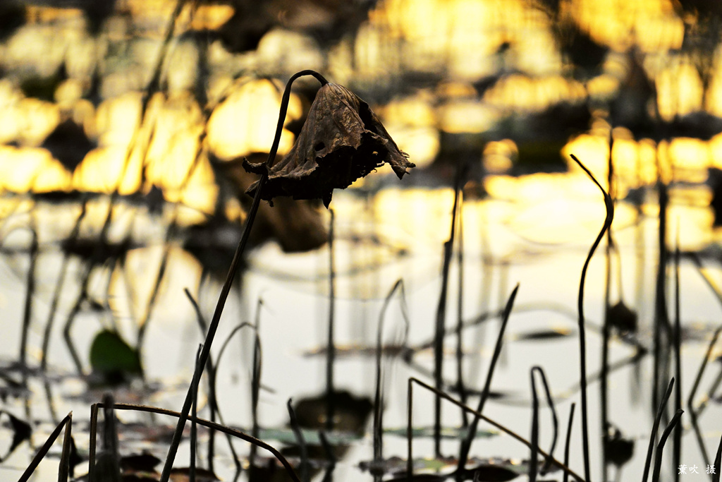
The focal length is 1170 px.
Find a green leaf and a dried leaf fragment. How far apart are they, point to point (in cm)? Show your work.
Green leaf: pixel (113, 356), depth ≈ 244.1 cm
Dried leaf fragment: pixel (332, 149), depth ≈ 148.9 cm
Offset in the image plane ≈ 59.8 cm
Depth offset = 244.1 - 148.9 = 95.2 cm
Distance = sqrt(offset in the image plane^2 + depth offset^2) = sqrt(59.8^2 + 95.2^2) = 112.4 cm
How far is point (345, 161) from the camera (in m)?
1.511
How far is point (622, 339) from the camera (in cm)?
281.2
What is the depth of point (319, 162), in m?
1.493
